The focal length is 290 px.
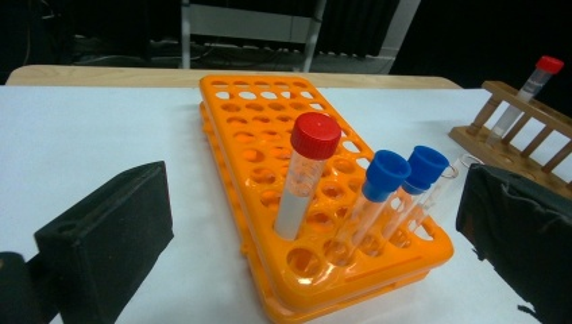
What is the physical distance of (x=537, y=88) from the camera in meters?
0.325

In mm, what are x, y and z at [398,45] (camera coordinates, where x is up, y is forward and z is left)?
(1090, 2711, -1045)

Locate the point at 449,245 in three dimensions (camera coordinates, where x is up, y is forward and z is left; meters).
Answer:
(-0.053, 0.188, -0.106)

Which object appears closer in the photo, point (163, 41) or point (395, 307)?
point (395, 307)

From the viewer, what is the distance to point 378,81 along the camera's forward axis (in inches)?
22.71

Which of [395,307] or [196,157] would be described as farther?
[196,157]

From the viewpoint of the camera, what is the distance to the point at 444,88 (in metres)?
0.623

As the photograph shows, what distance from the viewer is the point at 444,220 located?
0.913 ft

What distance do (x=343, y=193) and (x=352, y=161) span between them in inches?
1.53

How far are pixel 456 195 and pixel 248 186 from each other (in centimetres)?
24.2

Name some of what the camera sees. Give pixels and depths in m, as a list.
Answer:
- red-capped tube [305, 177]: 0.134 m

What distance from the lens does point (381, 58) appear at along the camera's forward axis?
2.682 meters

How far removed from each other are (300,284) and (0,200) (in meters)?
0.211

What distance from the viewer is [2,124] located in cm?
25.2

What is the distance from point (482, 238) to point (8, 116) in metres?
0.358

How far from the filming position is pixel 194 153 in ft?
0.909

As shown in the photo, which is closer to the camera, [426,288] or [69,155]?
[426,288]

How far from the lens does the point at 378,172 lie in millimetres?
118
